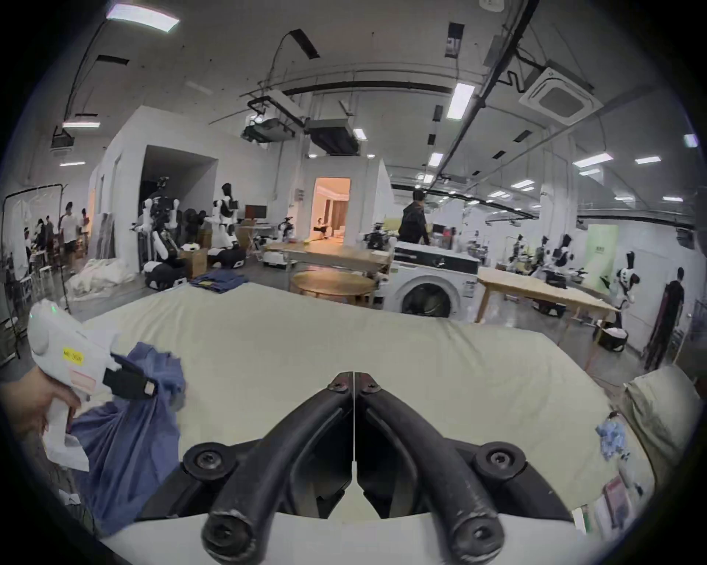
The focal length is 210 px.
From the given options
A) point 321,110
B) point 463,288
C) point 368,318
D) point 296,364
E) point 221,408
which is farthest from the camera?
point 321,110

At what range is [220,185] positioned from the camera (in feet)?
12.944

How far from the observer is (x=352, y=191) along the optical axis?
5.924 metres

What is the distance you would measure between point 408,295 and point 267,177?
5975 millimetres

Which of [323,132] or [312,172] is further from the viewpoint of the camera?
[312,172]

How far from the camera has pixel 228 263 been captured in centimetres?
320.7

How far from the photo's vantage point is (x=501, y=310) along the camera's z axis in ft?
9.802

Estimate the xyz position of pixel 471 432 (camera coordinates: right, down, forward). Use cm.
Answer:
(25.3, 32.1, 32.5)

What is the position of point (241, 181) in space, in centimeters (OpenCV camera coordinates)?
(-291.4, -265.0, 455.1)

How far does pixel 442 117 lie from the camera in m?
5.112

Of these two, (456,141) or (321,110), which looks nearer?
(456,141)

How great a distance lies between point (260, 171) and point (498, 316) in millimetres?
6583

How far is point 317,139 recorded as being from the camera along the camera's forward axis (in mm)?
4625

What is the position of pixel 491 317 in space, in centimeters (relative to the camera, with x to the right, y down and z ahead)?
(204.9, 51.6, 266.5)

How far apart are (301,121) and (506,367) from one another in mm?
6321

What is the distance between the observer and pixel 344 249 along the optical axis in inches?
68.62

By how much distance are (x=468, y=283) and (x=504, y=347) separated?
608 millimetres

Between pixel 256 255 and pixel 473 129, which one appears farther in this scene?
pixel 473 129

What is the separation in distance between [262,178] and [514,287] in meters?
6.324

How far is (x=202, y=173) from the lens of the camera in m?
3.786

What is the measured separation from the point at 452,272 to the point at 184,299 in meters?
1.464

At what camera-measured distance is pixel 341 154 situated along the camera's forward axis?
18.545 ft

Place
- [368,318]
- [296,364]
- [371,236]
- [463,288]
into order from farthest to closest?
[371,236], [463,288], [368,318], [296,364]
